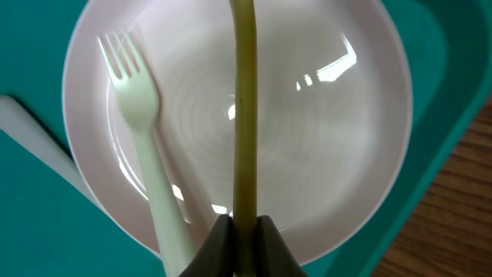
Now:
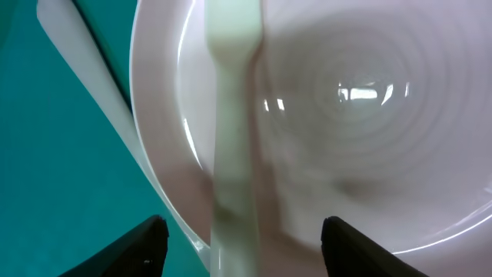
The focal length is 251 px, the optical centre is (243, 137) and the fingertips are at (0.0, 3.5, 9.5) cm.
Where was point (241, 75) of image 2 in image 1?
[149, 133]
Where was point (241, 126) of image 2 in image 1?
[158, 168]
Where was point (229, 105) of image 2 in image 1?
[146, 156]
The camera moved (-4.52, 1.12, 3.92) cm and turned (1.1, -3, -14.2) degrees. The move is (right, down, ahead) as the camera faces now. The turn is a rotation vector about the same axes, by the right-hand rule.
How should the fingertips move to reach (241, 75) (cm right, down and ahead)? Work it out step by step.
Same point in image 1: (149, 133)
Lens distortion: small
Corrected for the turn = (149, 133) rotated by (-1.1, 3, 14.2) degrees = (167, 117)
Parallax in x = 167 − 241 = -74 px
Pixels from centre = 167 − 243 = -76 px
Depth = (focal length × move right − pixels from centre × move ahead) / parallax = (251 × (-4.52) − (-76) × 3.92) / (-74) = (-1134.52 − (-297.92)) / (-74) = -836.6 / (-74) = 11.3 cm
Right of the camera = (x − centre x) × depth / focal length = (241 − 243) × 11.3 / 251 = -0.1 cm
Down from the camera = (y − centre y) × depth / focal length = (75 − 137) × 11.3 / 251 = -2.8 cm
Offset = (right, down, depth) − fingertips = (-0.1, -2.8, 11.3) − (0.0, 3.5, 9.5) = (-0.1, -6.3, 1.8) cm
Is that point where the fingertips would close? no
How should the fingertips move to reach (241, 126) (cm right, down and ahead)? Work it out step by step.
Same point in image 1: (158, 168)
Lens distortion: small
Corrected for the turn = (158, 168) rotated by (-1.1, 3, 14.2) degrees = (167, 152)
Parallax in x = 167 − 241 = -74 px
Pixels from centre = 167 − 243 = -76 px
Depth = (focal length × move right − pixels from centre × move ahead) / parallax = (251 × (-4.52) − (-76) × 3.92) / (-74) = (-1134.52 − (-297.92)) / (-74) = -836.6 / (-74) = 11.3 cm
Right of the camera = (x − centre x) × depth / focal length = (241 − 243) × 11.3 / 251 = -0.1 cm
Down from the camera = (y − centre y) × depth / focal length = (126 − 137) × 11.3 / 251 = -0.5 cm
Offset = (right, down, depth) − fingertips = (-0.1, -0.5, 11.3) − (0.0, 3.5, 9.5) = (-0.1, -4.0, 1.8) cm
Is that point where the fingertips would close? no
